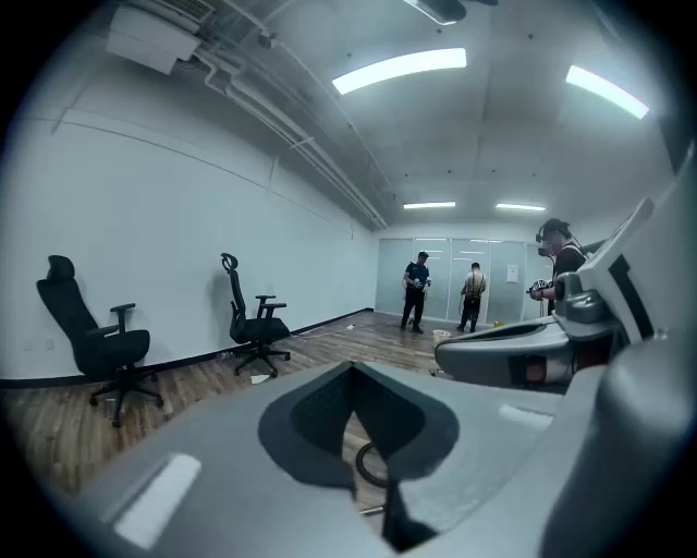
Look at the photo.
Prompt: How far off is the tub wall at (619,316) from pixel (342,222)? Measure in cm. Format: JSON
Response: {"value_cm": null}

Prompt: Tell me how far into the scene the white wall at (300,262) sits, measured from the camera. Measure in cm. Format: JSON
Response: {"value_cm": 264}

